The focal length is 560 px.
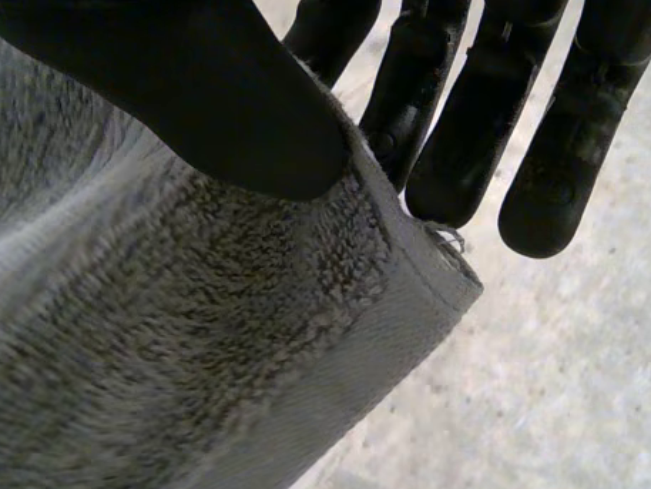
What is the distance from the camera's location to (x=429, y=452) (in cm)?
47.8

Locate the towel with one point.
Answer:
[153,378]

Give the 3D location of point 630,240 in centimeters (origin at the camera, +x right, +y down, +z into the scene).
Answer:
(34.9, -0.5, 62.1)

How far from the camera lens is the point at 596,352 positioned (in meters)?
0.537

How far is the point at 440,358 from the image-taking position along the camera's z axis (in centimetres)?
53.0

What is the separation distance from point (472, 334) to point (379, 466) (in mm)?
159

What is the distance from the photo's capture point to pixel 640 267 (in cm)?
60.0

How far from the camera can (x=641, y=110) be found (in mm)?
755

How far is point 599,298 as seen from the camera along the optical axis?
57.5 centimetres

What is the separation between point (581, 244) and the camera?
24.31 inches

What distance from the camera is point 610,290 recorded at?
1.907 feet

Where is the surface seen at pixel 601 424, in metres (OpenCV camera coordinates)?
(0.252, 0.164, 0.495)

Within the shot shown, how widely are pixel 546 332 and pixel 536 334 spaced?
1.1cm

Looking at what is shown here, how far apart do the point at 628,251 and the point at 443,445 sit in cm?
32.0
